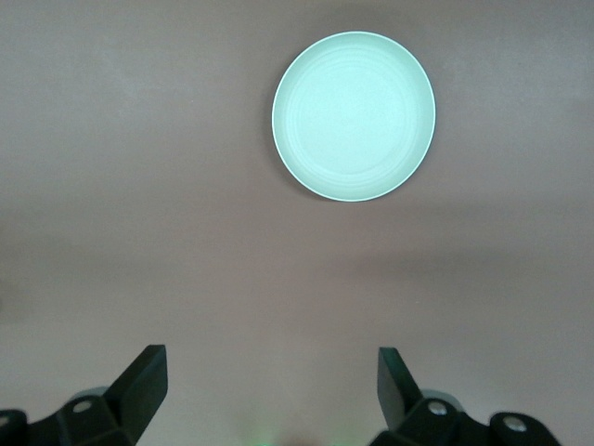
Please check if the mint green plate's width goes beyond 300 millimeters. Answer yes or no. no
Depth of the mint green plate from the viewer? 502 millimeters
